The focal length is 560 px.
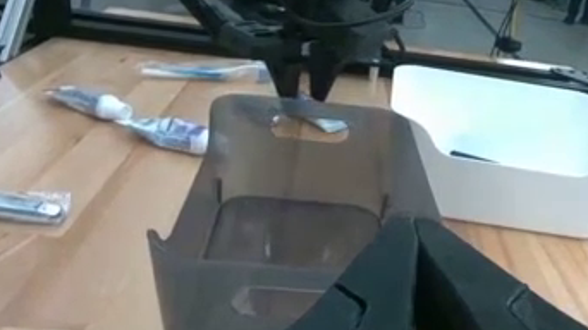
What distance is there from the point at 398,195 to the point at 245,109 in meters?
0.124

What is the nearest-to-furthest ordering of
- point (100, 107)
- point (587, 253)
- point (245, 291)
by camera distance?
1. point (245, 291)
2. point (587, 253)
3. point (100, 107)

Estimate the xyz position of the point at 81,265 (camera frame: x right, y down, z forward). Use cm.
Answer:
(-12.7, 6.1, 36.1)

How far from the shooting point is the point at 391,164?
40.8 cm

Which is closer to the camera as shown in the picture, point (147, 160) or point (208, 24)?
point (147, 160)

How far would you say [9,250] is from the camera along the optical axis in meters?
0.368

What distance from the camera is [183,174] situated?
46.5cm

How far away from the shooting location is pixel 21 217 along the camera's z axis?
0.393 m

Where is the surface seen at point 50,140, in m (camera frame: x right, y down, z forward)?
(-0.202, -0.022, 0.498)

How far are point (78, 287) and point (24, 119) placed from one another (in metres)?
0.247

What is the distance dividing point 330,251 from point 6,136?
298 millimetres

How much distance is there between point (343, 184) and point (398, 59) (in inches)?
14.69

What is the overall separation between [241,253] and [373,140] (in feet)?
0.413

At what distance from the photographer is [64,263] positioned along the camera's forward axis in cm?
36.2

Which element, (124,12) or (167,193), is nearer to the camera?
(167,193)

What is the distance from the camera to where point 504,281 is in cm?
7.4

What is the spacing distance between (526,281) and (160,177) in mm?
287

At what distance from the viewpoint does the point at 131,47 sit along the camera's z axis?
2.423ft

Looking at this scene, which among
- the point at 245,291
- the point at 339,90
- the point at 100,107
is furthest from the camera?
the point at 339,90

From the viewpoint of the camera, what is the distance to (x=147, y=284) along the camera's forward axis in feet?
1.142

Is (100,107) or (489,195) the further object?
(100,107)

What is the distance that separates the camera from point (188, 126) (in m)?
0.503

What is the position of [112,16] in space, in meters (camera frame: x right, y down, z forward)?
(-0.244, -0.204, 0.791)
